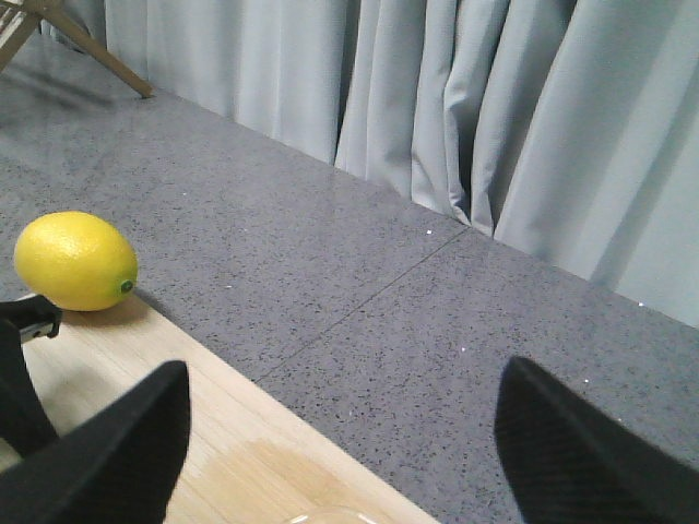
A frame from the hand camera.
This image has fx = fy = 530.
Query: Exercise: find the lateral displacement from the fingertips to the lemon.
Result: left 17.3 cm
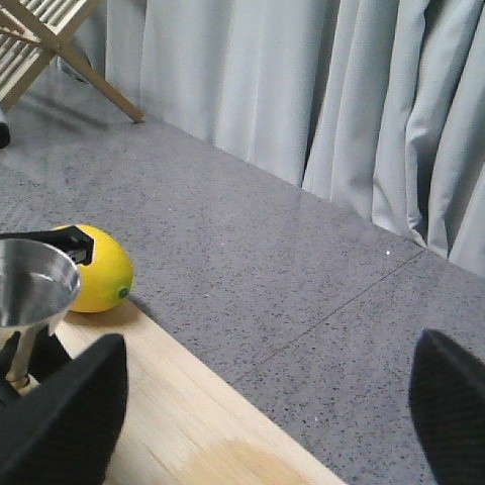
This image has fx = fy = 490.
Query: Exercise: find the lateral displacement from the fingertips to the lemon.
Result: left 12.2 cm
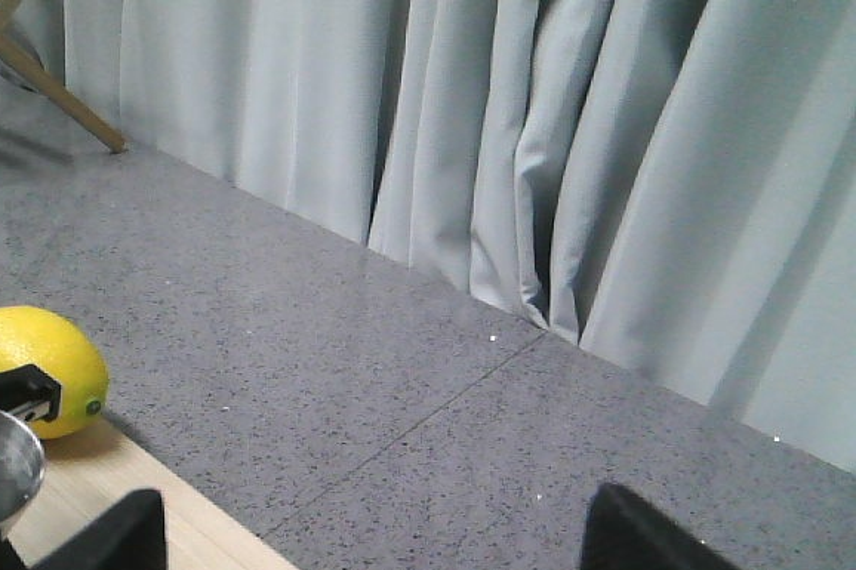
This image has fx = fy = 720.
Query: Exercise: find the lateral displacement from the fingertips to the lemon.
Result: left 17.9 cm
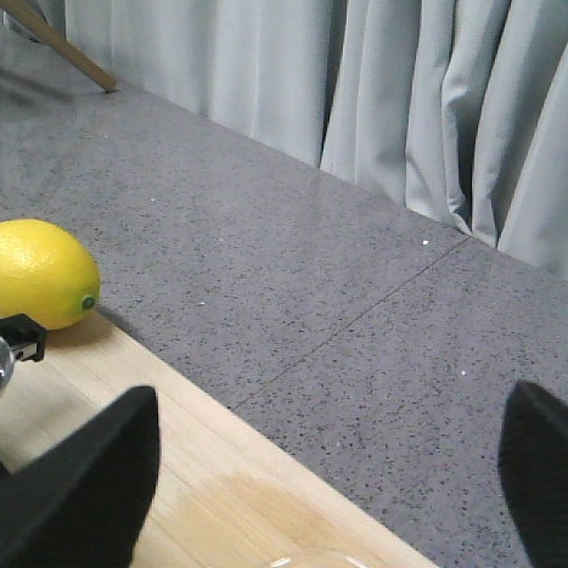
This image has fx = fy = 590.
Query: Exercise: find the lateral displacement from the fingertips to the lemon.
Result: left 17.4 cm
